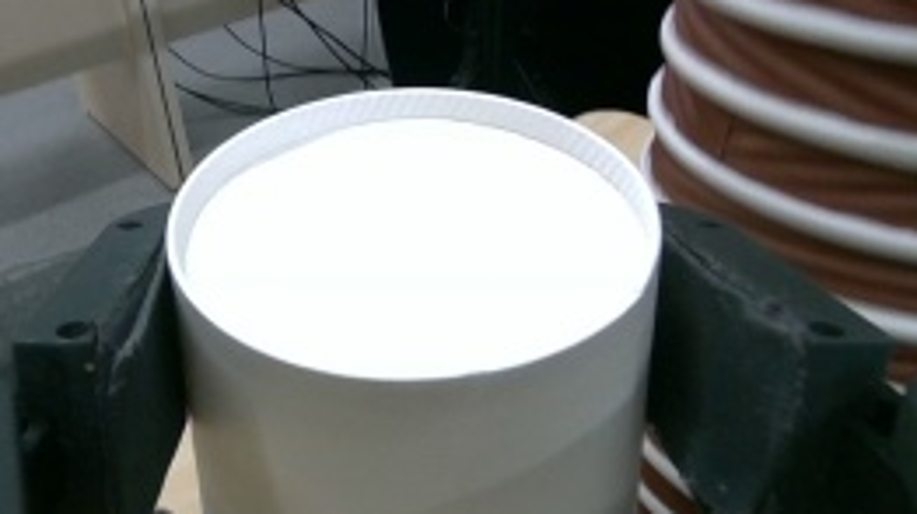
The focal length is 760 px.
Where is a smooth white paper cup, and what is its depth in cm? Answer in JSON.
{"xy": [414, 236], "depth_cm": 8.9}
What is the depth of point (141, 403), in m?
0.079
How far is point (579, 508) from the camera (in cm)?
8.2
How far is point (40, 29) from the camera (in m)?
1.323
